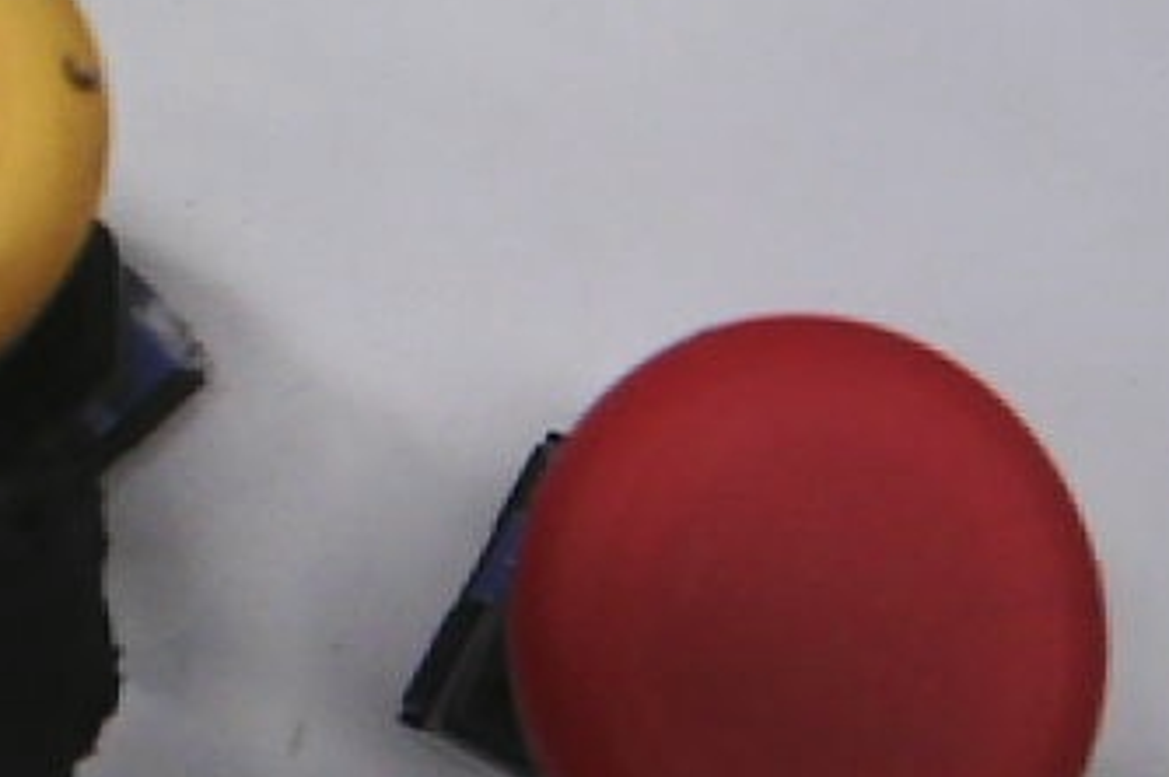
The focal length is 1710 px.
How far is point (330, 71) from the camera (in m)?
0.19
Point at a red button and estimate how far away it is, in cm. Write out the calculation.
Position in the image: (806, 617)
Endpoints: (509, 637), (1104, 637)
Apparent size = 1104 − 509 = 595 px
Real size ≈ 3.7 cm
Distance from the camera = focal length × real size ÷ apparent size = 1710 × 3.7 ÷ 595 = 10.6 cm
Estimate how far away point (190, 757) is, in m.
0.16
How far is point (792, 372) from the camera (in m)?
0.11
